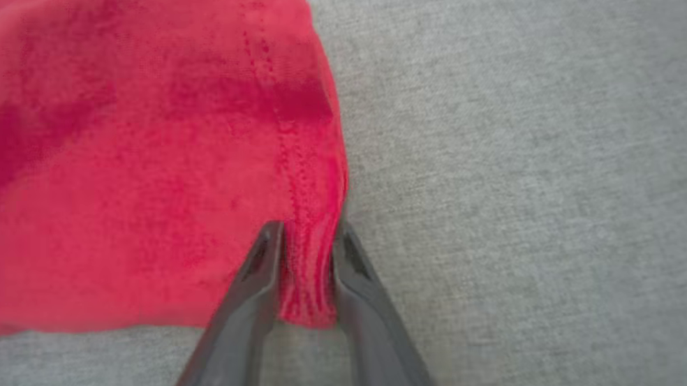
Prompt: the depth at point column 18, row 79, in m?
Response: about 0.094 meters

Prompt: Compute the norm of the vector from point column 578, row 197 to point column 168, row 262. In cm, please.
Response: about 12.2 centimeters

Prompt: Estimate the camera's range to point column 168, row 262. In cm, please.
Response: about 10.3 centimeters

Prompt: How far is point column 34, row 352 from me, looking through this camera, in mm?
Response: about 99 millimeters

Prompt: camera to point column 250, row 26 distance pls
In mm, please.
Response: about 100 millimeters

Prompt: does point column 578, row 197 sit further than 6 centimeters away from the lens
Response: yes

